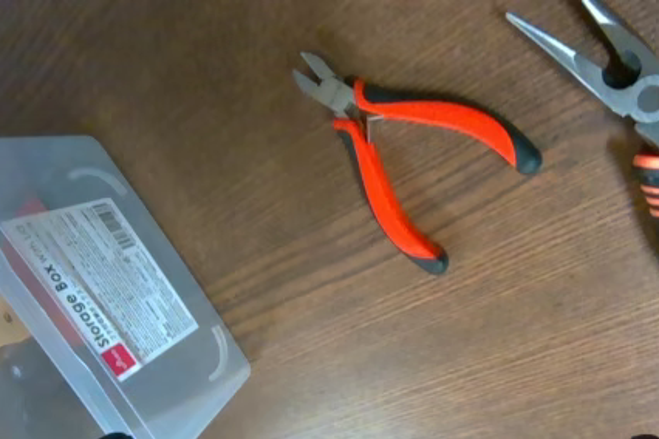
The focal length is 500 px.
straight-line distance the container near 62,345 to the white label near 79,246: 52mm
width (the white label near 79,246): 82mm
